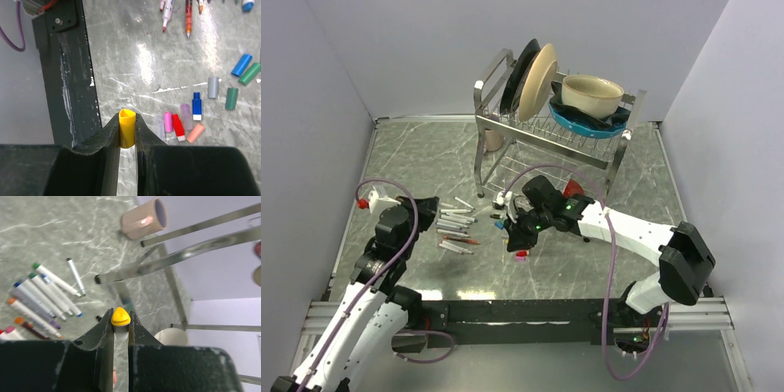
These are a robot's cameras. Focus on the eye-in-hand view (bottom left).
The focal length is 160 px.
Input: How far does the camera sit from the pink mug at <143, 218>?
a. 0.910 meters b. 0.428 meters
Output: b
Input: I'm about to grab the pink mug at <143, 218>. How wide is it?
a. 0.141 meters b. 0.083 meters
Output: b
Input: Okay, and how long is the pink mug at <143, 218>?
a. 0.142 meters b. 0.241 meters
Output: a
